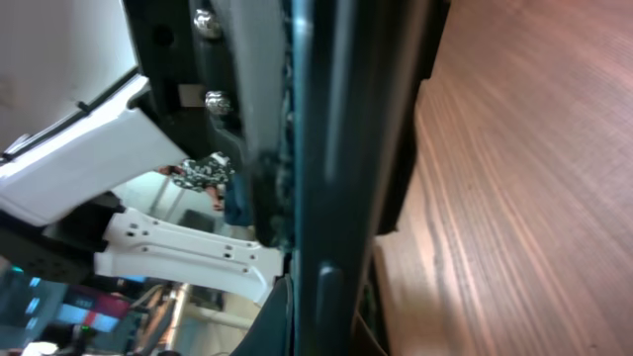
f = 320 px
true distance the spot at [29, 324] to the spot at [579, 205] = 350.2 centimeters
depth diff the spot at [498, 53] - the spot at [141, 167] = 21.6 centimeters
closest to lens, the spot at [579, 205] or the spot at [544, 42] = the spot at [579, 205]
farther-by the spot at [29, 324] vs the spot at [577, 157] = 218.4 centimeters
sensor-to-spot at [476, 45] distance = 49.9 centimeters
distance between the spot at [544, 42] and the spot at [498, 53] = 6.0 centimeters
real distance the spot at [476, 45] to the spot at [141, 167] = 50.4 centimeters
